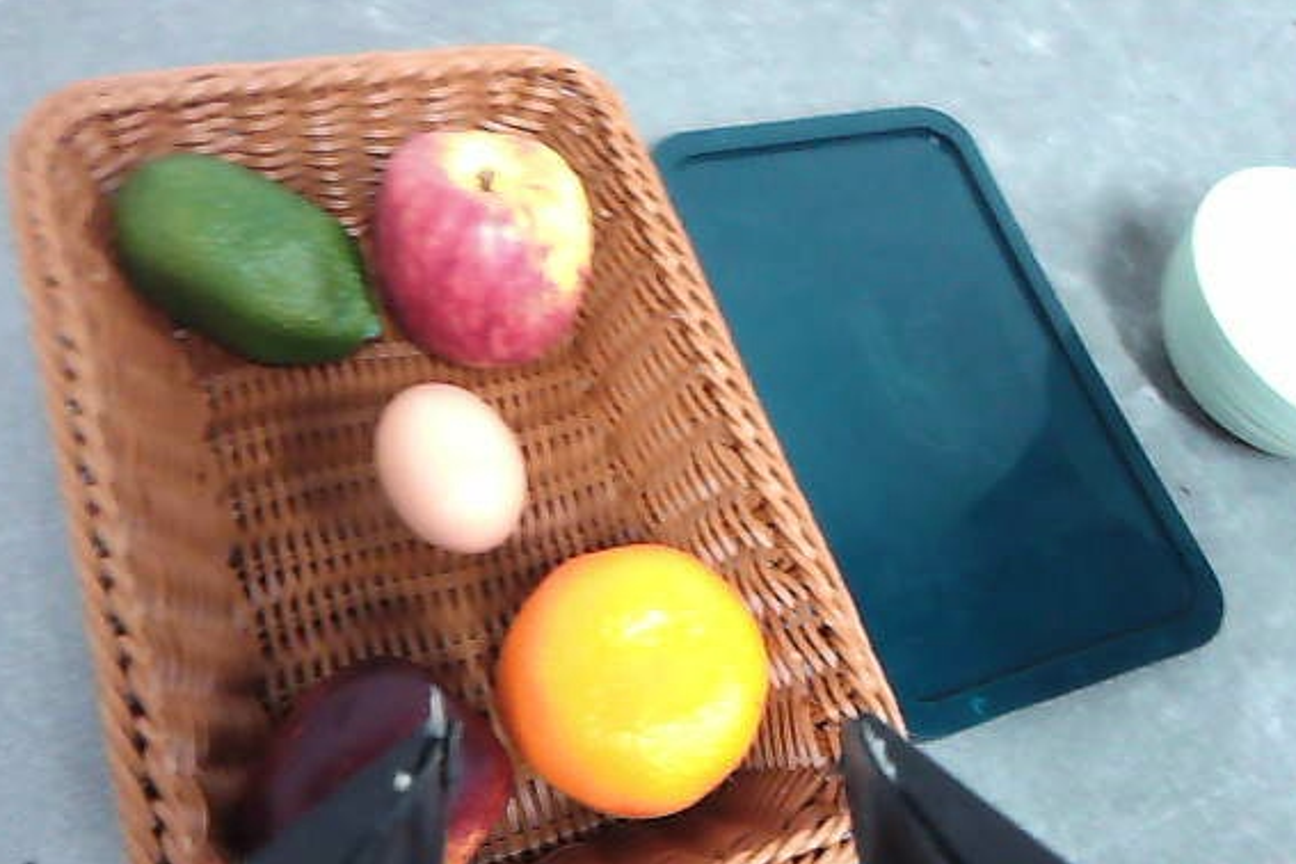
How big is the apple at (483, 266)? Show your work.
True size: about 7.5 cm
Edges: (483, 131), (483, 364)
Size in pixels = 364 - 131 = 233 px
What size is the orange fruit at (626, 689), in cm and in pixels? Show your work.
True size: about 7.3 cm
Edges: (560, 789), (707, 568)
Size in pixels = sqrt((707 - 560)^2 + (789 - 568)^2) = 265 px
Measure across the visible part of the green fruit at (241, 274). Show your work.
True size: about 5.3 cm
Edges: (210, 335), (287, 188)
Size in pixels = sqrt((287 - 210)^2 + (335 - 188)^2) = 166 px
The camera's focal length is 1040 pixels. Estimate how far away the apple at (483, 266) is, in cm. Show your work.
Depth = focal length * true size / size in pixels = 1040 * 7.5 / 233 = 33.5 cm
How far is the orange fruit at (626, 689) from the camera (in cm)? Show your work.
Depth = focal length * true size / size in pixels = 1040 * 7.3 / 265 = 28.6 cm
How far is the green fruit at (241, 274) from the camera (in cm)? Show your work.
Depth = focal length * true size / size in pixels = 1040 * 5.3 / 166 = 33.2 cm
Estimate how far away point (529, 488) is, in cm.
36.3
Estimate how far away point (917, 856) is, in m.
0.098
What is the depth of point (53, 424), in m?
0.280
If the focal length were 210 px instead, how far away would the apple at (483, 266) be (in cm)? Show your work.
Depth = focal length * true size / size in pixels = 210 * 7.5 / 233 = 6.8 cm
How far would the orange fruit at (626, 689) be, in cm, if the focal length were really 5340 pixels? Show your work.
Depth = focal length * true size / size in pixels = 5340 * 7.3 / 265 = 147.1 cm
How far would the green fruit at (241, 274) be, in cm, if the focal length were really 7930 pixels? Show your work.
Depth = focal length * true size / size in pixels = 7930 * 5.3 / 166 = 253.2 cm
